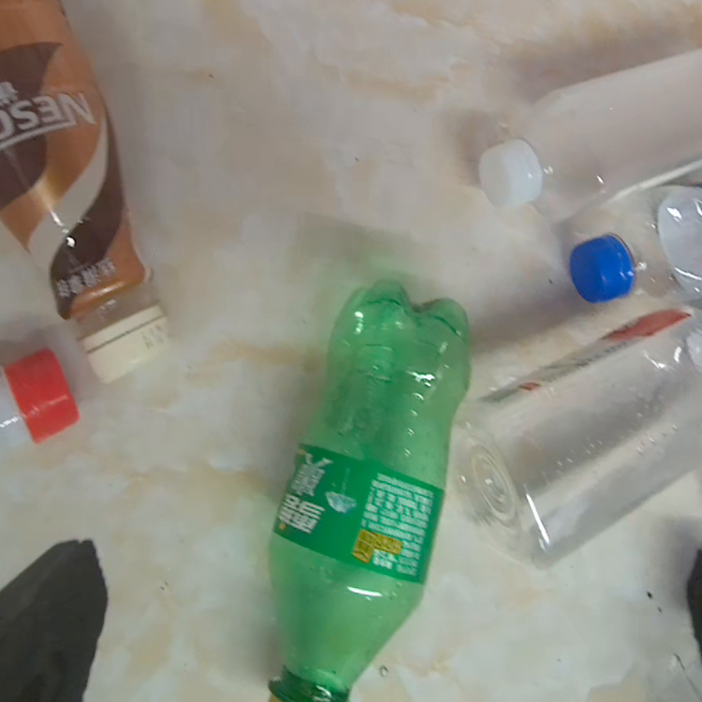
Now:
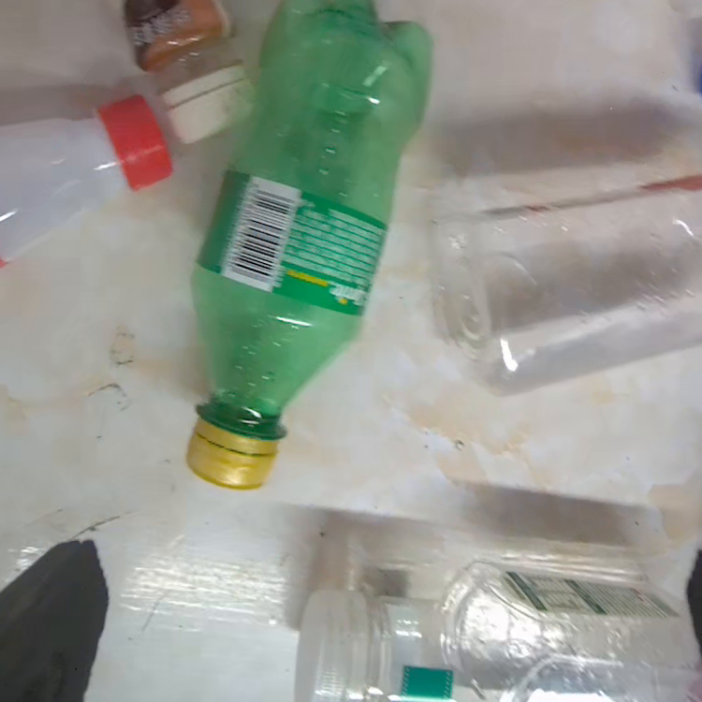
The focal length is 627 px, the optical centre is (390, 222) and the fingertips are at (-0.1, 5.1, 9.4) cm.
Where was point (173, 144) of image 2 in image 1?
[85, 388]
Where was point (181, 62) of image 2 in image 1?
[100, 309]
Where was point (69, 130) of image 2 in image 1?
out of view
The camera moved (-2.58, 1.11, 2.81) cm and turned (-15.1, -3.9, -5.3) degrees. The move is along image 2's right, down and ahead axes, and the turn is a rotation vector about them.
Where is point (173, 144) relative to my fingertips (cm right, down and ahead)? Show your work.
In image 1: (85, 388)
Lens distortion: small, but non-square pixels can throw off triangulation
Depth by eye ≈ 24.7 cm
Right of the camera ≈ -8.6 cm
Down from the camera ≈ -2.9 cm
Offset = (right, down, depth) - fingertips = (-8.6, -2.9, 24.7) - (-0.1, 5.1, 9.4) = (-8.5, -8.0, 15.3) cm
Is that point where the fingertips would close? no
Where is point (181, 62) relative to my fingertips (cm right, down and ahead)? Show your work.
In image 1: (100, 309)
Lens distortion: small, but non-square pixels can throw off triangulation
Depth by eye ≈ 21.8 cm
Right of the camera ≈ -7.3 cm
Down from the camera ≈ -5.2 cm
Offset = (right, down, depth) - fingertips = (-7.3, -5.2, 21.8) - (-0.1, 5.1, 9.4) = (-7.2, -10.3, 12.4) cm
Is that point where the fingertips would close? no
